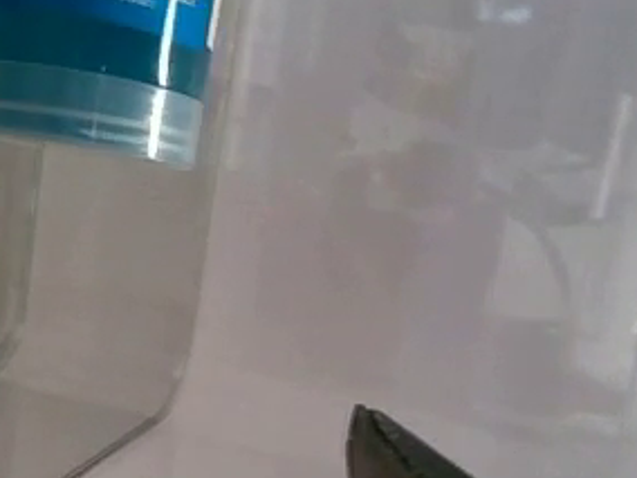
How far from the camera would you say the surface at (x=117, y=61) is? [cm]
18.3 centimetres from the camera.
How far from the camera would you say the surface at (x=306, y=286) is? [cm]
44.7 centimetres from the camera.
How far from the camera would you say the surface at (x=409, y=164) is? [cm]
42.3 centimetres from the camera.
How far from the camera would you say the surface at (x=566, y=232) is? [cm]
42.2 centimetres from the camera.
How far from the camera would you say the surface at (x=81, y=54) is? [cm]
18.0 centimetres from the camera.
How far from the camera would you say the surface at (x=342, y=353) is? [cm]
45.2 centimetres from the camera.
